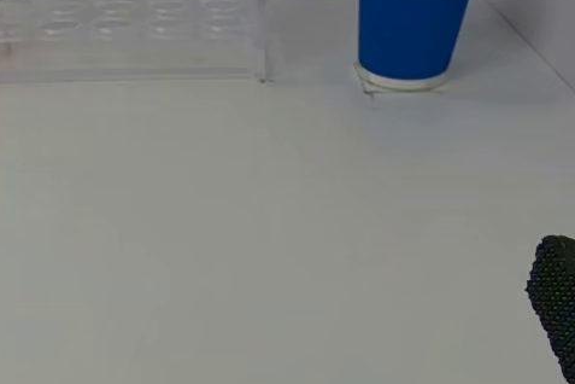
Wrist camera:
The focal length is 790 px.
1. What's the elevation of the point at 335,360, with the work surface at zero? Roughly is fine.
0 millimetres
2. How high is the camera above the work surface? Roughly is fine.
216 millimetres
